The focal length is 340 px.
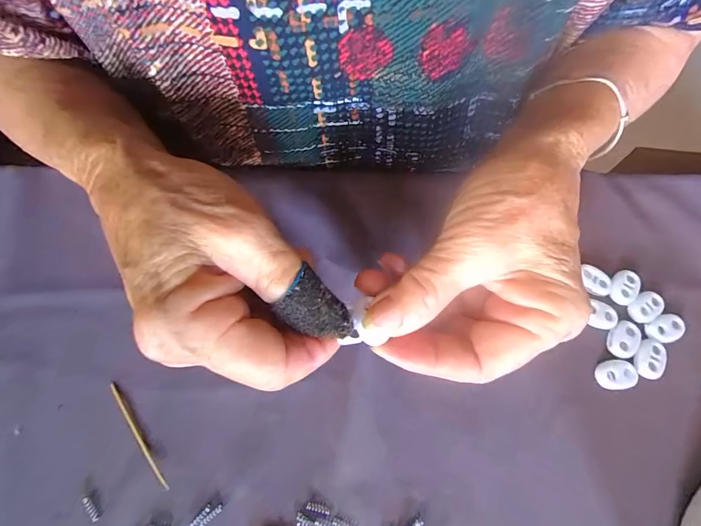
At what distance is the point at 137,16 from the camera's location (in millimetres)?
152

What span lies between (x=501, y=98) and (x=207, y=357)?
0.634ft

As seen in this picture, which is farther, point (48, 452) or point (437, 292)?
point (48, 452)

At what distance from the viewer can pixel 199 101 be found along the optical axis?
18.8cm

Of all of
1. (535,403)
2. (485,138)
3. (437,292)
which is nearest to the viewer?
(437,292)

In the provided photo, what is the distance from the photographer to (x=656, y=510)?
0.168 m

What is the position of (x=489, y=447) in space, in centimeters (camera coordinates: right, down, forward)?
(7.3, 9.7, 17.6)

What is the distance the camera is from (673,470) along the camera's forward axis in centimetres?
17.6

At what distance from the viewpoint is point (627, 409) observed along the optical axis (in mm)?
184

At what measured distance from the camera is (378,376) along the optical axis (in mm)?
178

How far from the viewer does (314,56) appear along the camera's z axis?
0.159 meters

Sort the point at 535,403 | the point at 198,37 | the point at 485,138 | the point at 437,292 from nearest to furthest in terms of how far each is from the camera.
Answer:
the point at 437,292, the point at 198,37, the point at 535,403, the point at 485,138

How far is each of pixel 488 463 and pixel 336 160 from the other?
7.78 inches

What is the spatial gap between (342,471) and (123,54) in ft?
0.849

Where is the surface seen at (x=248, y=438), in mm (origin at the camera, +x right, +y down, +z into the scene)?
(-51, 89, 170)

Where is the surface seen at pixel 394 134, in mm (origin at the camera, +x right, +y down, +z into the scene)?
(27, -77, 202)

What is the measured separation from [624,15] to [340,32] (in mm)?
160

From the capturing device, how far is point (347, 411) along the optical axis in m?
0.173

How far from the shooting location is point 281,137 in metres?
0.201

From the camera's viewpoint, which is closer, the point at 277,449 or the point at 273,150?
the point at 277,449

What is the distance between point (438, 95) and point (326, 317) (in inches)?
5.12

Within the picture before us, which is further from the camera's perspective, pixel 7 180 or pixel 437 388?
pixel 7 180

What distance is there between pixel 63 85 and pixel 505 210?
22.8 centimetres
